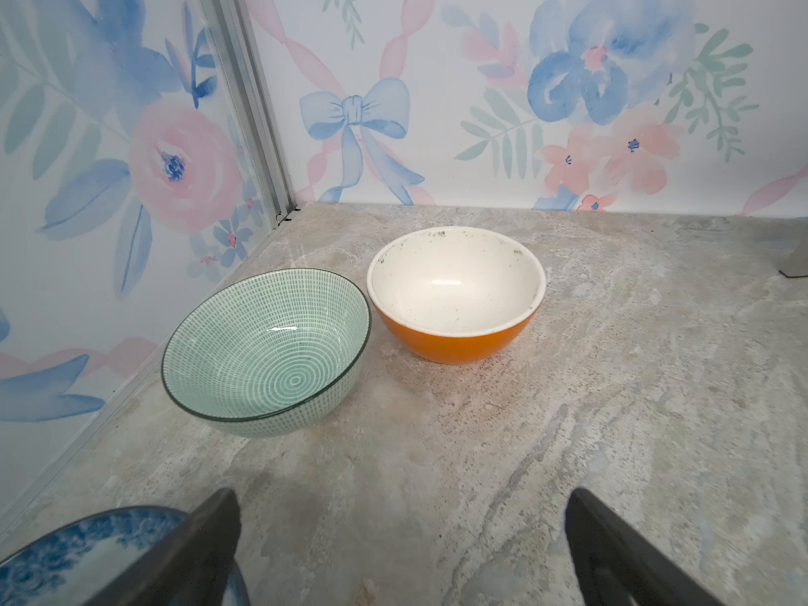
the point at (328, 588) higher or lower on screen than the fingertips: lower
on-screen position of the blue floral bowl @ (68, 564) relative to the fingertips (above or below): below
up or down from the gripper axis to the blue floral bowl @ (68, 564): down
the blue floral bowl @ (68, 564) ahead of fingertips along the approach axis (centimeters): 1.2
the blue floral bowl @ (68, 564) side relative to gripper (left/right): left
